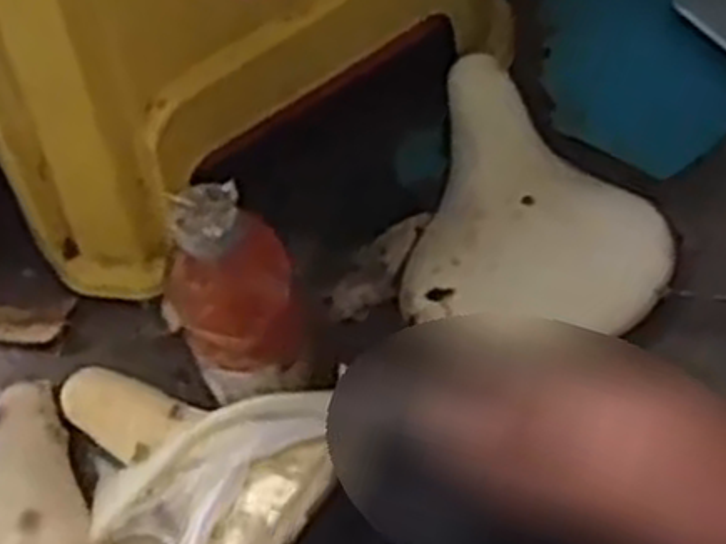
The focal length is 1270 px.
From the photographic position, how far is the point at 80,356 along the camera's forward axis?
83.6 cm

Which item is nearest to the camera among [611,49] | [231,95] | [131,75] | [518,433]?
[518,433]

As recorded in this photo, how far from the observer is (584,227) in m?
0.808

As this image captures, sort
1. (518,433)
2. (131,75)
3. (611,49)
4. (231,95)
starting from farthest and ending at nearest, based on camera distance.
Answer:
(611,49) → (231,95) → (131,75) → (518,433)

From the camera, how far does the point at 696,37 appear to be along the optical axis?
89.7cm

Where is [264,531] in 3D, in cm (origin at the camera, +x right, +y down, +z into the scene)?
(-5.4, 14.4, 70.4)

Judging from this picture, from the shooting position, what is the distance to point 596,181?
83.6 cm

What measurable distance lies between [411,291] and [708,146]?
0.240 metres

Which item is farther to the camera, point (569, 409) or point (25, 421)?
point (25, 421)

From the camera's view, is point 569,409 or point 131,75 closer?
point 569,409

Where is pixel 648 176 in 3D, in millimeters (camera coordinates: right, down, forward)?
(199, -67, 875)

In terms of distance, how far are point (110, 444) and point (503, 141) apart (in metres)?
0.315

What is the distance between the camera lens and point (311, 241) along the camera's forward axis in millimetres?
840

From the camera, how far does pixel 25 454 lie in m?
0.777

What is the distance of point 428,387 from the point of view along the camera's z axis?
380 mm

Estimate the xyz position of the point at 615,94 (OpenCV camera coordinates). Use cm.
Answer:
(17.9, -12.6, 89.3)

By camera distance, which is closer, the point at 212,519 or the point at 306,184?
the point at 212,519

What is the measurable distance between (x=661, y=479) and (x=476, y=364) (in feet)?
0.215

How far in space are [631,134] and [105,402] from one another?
403mm

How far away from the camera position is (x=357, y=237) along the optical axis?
85.3 cm

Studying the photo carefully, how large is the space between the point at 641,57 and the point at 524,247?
0.631 feet

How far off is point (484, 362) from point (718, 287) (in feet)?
1.651

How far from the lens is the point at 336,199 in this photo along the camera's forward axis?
2.748ft
